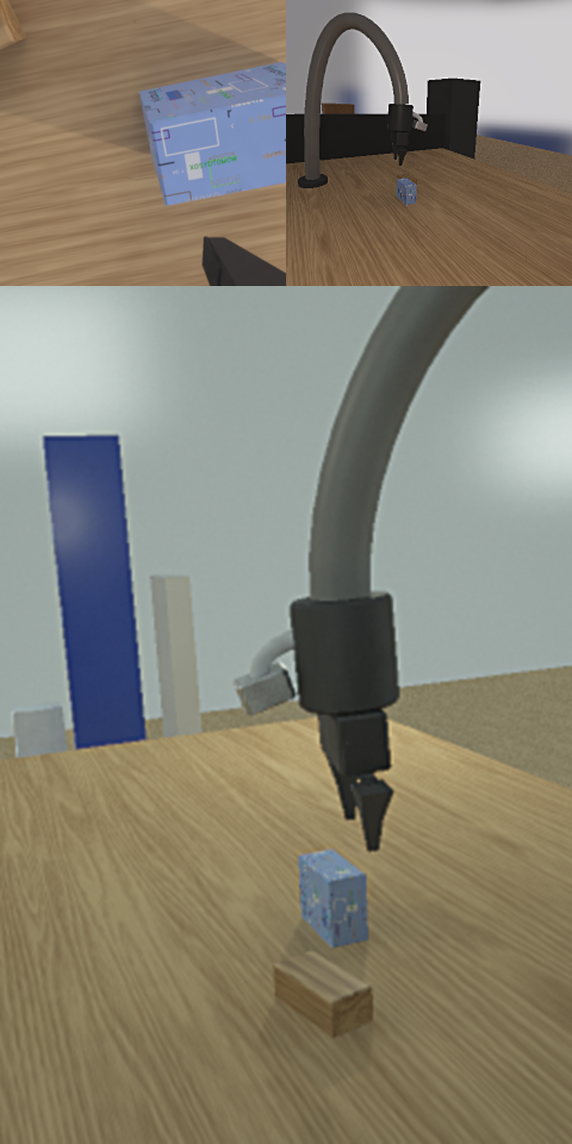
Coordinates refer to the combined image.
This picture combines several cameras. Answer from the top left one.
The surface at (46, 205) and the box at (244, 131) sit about 11.0 cm from each other.
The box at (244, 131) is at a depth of 15.5 cm.
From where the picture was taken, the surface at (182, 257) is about 23.3 cm away.
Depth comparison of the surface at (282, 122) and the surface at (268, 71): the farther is the surface at (268, 71).
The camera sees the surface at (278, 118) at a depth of 15.4 cm.
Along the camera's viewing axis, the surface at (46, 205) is 21.9 cm out.
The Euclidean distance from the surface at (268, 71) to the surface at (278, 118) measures 4.5 cm.
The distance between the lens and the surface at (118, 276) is 23.4 cm.
